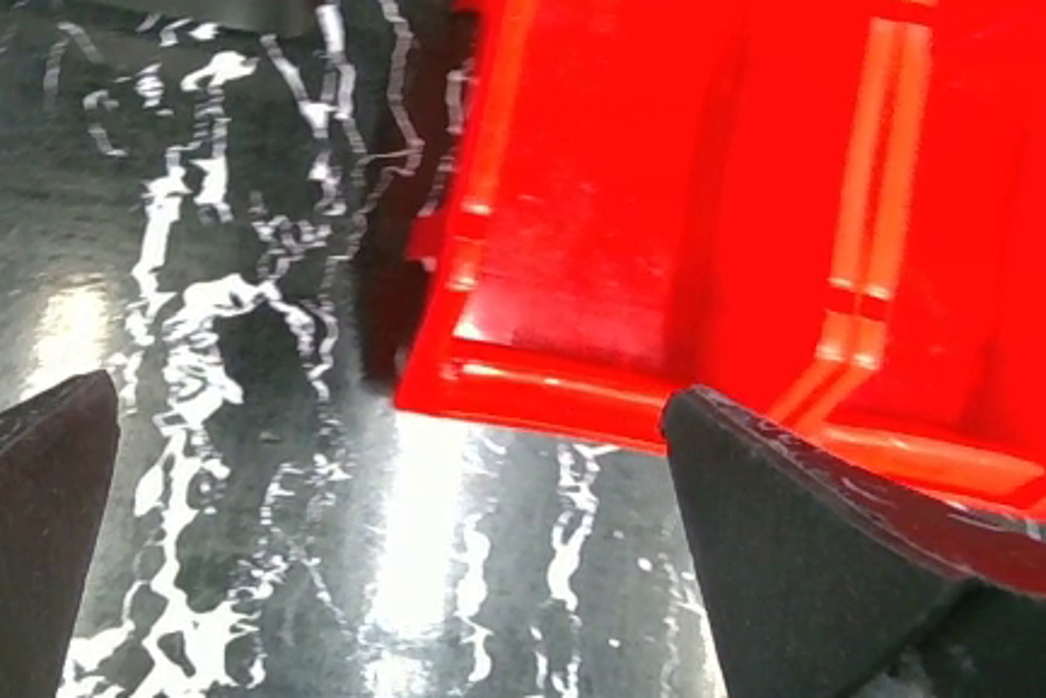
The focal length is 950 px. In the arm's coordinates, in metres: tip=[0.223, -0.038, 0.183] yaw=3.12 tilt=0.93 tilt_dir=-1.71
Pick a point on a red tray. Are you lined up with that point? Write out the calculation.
Red tray: at (810, 150)
Where the gripper would land if lowered vertically: (316, 362)
Gap right in the image ≈ 0.149 m
Gap up in the image ≈ 0.069 m
Image right, in the arm's axes = (cos(yaw), sin(yaw)) = (cos(3.12), sin(3.12)) = (-1.000, 0.022)
Image up, in the arm's axes = (-sin(yaw), cos(yaw)) = (-0.022, -1.000)
Move = gap right * image right + gap up * image up = 0.149 * (-1.000, 0.022) + 0.069 * (-0.022, -1.000) = (-0.151, -0.066) m
Target = tip + move = (0.223, -0.038) + (-0.151, -0.066) = (0.072, -0.104) m
Length of the move = sqrt((-0.151)^2 + (-0.066)^2) = 0.165 m
Lined up (within 0.02 m)? 0.165 >= 0.02, so no
